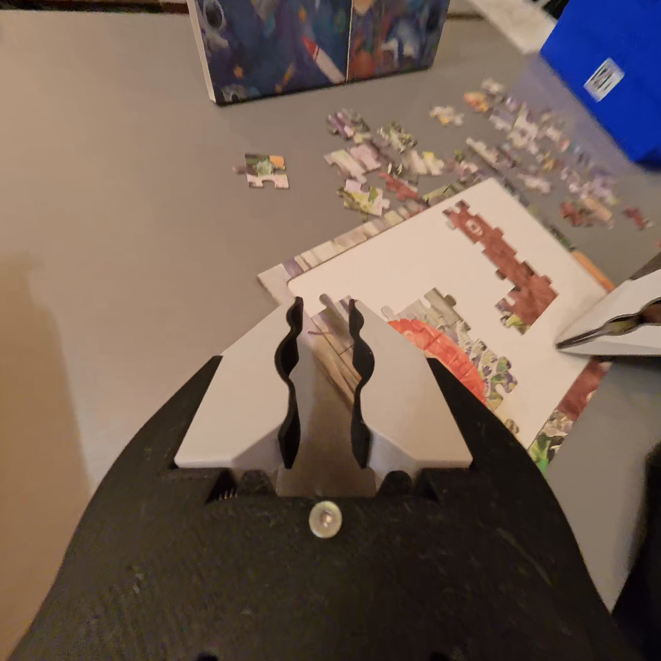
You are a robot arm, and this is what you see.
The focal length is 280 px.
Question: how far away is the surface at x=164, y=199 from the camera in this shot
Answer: 19.1 centimetres

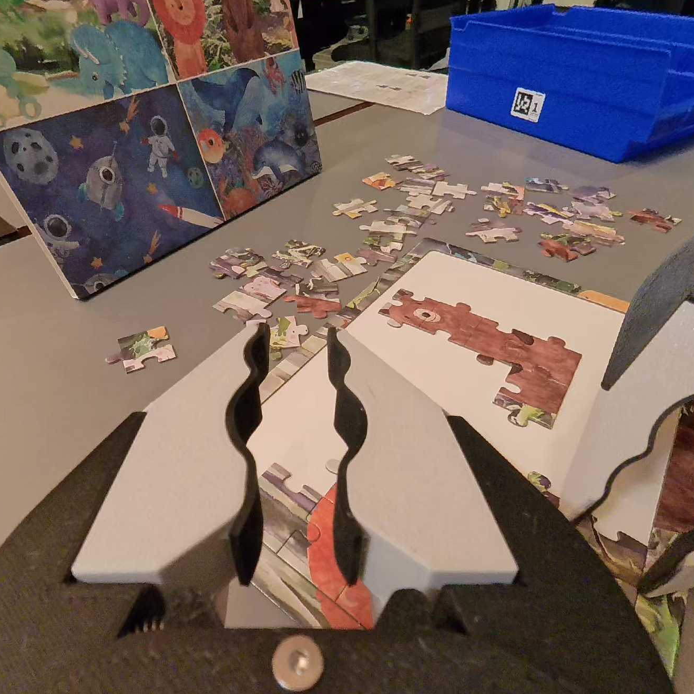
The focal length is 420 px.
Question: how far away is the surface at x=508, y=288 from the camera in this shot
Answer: 33.2 centimetres

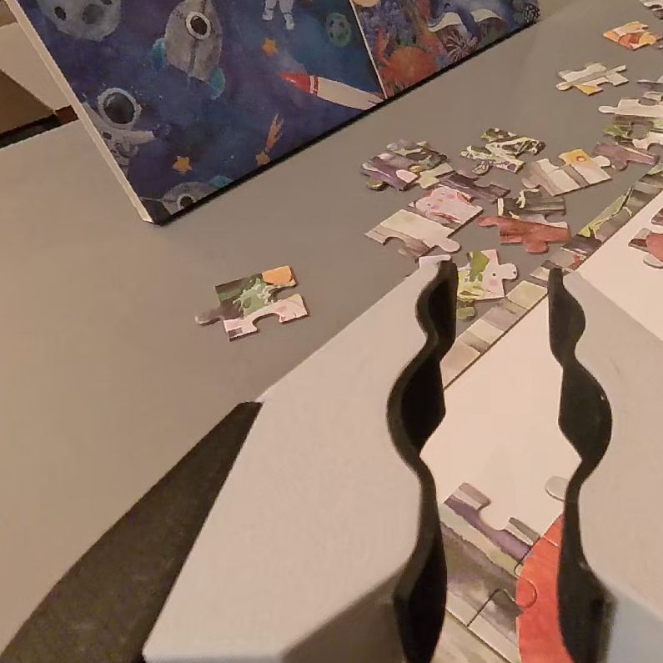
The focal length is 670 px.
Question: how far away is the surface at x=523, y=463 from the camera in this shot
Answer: 21.0 centimetres

